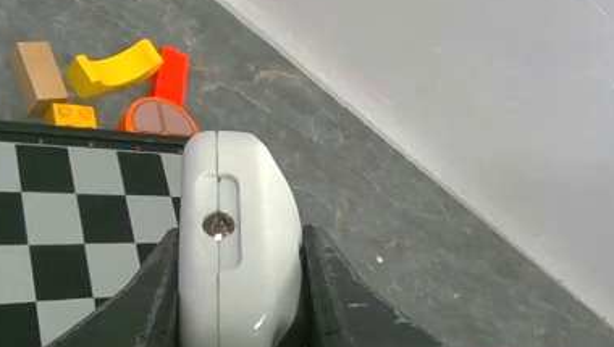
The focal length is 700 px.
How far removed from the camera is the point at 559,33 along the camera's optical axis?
2.165ft

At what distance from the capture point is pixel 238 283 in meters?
0.108

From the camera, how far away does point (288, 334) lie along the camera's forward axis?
0.370ft

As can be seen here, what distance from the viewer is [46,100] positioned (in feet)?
1.576

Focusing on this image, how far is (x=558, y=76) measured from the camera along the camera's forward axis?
0.689 meters

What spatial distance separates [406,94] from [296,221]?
0.637m

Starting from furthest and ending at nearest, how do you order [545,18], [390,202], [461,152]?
1. [461,152]
2. [390,202]
3. [545,18]

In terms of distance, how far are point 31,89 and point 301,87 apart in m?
0.296

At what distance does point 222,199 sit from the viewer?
114 mm

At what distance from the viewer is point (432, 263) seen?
2.278ft

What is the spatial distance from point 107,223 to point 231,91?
0.751 ft

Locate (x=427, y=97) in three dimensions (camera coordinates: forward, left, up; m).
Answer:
(0.738, -0.124, 0.080)

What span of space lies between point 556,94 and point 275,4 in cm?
29.3

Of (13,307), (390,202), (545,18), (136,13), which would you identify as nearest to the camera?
(13,307)

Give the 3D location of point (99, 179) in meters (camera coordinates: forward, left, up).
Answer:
(0.457, 0.139, -0.004)

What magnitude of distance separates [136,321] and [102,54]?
19.91 inches

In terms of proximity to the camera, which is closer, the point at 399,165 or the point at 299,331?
the point at 299,331

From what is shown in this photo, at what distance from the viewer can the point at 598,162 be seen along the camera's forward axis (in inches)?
29.10

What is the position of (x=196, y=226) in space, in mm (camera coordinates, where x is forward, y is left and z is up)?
(112, 18, -9)

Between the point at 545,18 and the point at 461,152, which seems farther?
the point at 461,152

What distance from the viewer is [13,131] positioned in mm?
434

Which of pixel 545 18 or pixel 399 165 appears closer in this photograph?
pixel 545 18

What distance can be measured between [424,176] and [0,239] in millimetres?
477
